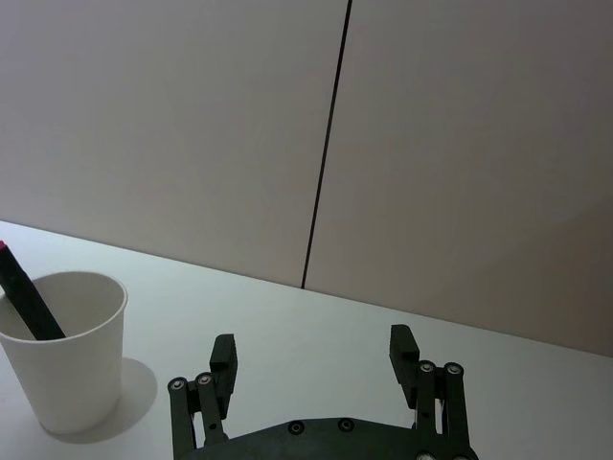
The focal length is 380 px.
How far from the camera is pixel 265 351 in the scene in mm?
422

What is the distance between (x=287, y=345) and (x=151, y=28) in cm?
39.3

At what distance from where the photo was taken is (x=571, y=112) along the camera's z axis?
0.37 meters

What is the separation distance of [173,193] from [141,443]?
305mm

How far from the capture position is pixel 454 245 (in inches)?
18.05

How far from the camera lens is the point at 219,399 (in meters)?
0.14

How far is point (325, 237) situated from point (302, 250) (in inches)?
1.52

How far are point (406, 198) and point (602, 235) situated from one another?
0.21m

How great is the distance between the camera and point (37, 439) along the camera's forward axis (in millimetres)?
303

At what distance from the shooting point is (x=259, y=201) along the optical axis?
49.1cm

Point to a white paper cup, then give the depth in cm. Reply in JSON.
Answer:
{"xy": [62, 349], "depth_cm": 25.3}

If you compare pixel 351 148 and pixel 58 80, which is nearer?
pixel 351 148

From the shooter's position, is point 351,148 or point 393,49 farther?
point 351,148

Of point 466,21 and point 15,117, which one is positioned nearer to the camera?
point 466,21

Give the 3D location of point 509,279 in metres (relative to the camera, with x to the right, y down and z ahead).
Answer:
(0.252, 0.060, 0.462)

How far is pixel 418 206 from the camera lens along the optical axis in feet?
1.47

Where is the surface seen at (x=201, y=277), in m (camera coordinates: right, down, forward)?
(-0.144, 0.065, 0.527)

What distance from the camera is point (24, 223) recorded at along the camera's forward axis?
1.889ft
